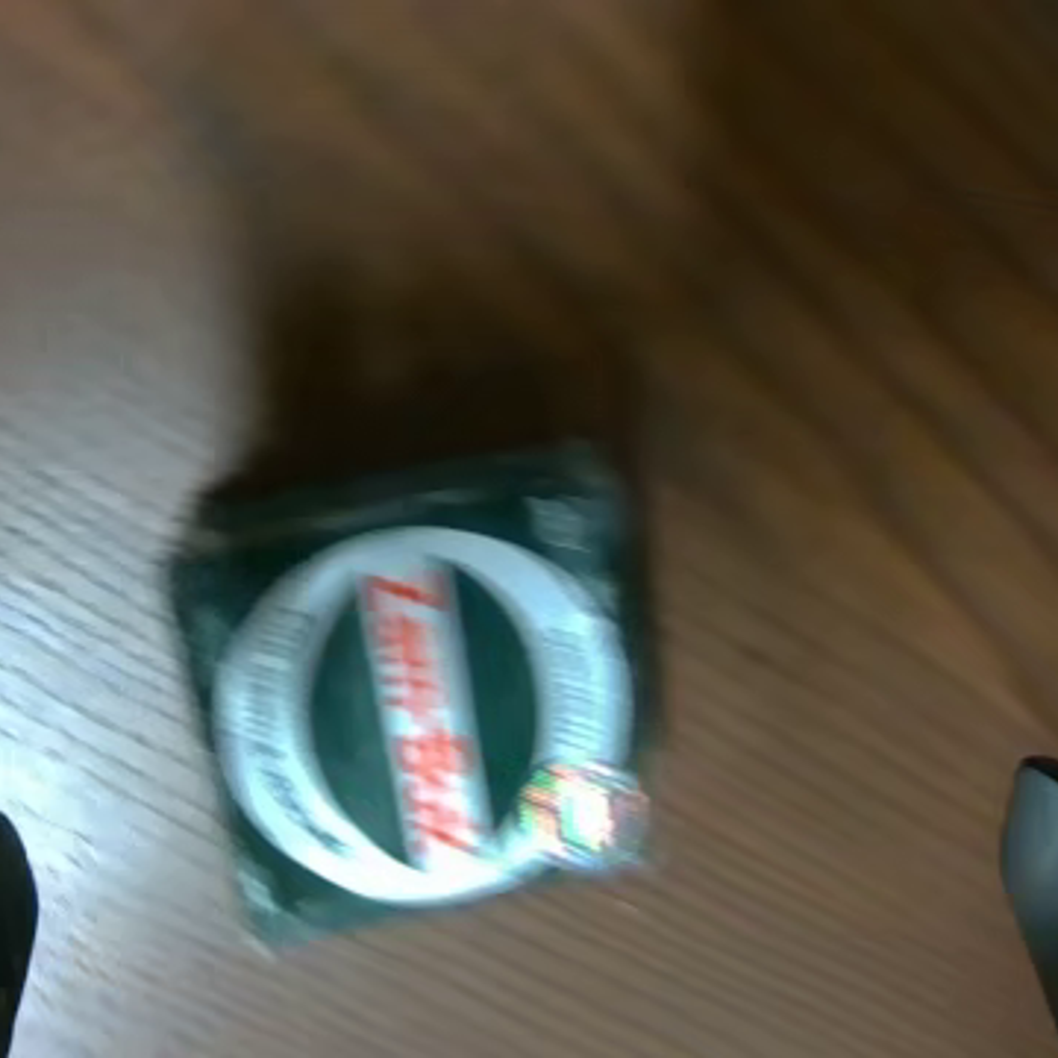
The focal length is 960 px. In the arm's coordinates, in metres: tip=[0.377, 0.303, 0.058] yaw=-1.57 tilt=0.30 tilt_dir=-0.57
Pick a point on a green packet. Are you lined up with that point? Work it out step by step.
Green packet: at (415, 603)
Spot straight below the gripper: (443, 734)
Gap right in the image: about -0.004 m
Gap up in the image: about 0.019 m
Image right, in the arm's axes = (cos(yaw), sin(yaw)) = (cos(-1.57), sin(-1.57)) = (0.001, -1.000)
Image up, in the arm's axes = (-sin(yaw), cos(yaw)) = (1.000, 0.001)
Move = gap right * image right + gap up * image up = -0.004 * (0.001, -1.000) + 0.019 * (1.000, 0.001) = (0.019, 0.004) m
New position = tip + move = (0.377, 0.303) + (0.019, 0.004) = (0.396, 0.307) m
Distance to move = sqrt(0.019^2 + 0.004^2) = 0.019 m
Lined up (within 0.02 m)? 0.019 < 0.02, so yes
